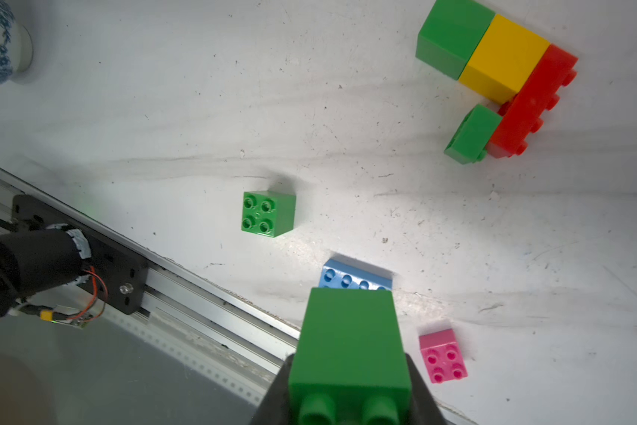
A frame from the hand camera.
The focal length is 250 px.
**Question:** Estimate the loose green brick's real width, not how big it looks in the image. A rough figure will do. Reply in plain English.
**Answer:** From the image, the width of the loose green brick is estimated at 5 cm.

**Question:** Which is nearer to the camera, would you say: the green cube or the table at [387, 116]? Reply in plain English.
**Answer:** Of the green cube and the table, the camera is closer to the green cube.

